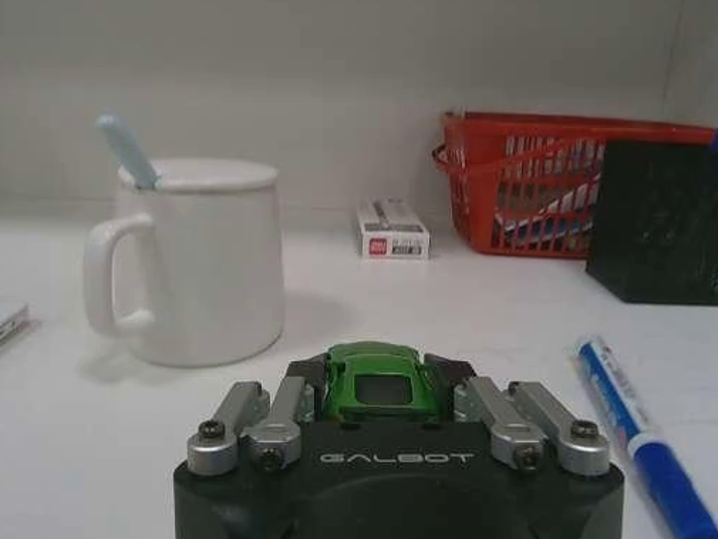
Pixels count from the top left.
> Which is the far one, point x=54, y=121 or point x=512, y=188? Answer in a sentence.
Ranking point x=54, y=121 and point x=512, y=188 by depth, the farther comes out as point x=54, y=121.
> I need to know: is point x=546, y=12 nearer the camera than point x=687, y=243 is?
No
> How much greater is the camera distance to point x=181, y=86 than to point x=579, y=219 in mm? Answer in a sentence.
Measured from the camera, point x=181, y=86 sits behind point x=579, y=219 by 118mm.
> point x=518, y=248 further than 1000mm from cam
No
